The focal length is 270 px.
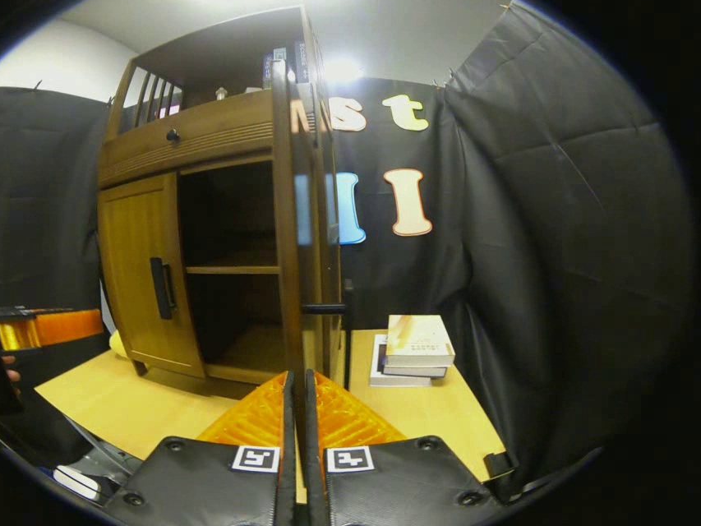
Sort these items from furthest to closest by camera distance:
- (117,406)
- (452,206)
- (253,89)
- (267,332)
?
(452,206)
(267,332)
(253,89)
(117,406)

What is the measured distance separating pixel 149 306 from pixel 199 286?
0.441ft

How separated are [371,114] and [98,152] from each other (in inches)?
53.76

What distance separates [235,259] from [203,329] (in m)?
0.205

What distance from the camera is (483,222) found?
3.045 ft

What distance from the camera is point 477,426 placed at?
1.369 ft

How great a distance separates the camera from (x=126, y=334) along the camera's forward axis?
0.478 metres

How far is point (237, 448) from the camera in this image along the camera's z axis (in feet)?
0.191

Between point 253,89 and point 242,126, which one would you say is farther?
point 253,89

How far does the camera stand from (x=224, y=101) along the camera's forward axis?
0.367 metres

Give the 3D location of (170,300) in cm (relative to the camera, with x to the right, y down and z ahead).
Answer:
(-36.2, 8.9, 44.0)

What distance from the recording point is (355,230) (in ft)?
3.229

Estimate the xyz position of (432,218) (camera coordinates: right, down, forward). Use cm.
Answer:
(34.1, -20.3, 102.7)

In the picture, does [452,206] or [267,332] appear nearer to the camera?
[267,332]

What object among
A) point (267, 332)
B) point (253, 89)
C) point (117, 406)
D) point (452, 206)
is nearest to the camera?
point (117, 406)

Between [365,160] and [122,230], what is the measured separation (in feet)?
2.954

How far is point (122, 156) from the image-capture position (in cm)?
37.9

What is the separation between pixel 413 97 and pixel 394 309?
112.3 cm

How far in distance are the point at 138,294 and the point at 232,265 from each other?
0.869 feet

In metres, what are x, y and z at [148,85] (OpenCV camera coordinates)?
(-0.649, -0.721, 0.493)

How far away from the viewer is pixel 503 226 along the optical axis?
0.858 meters

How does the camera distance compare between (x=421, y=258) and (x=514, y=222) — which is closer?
(x=514, y=222)

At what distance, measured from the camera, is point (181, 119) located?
372 millimetres
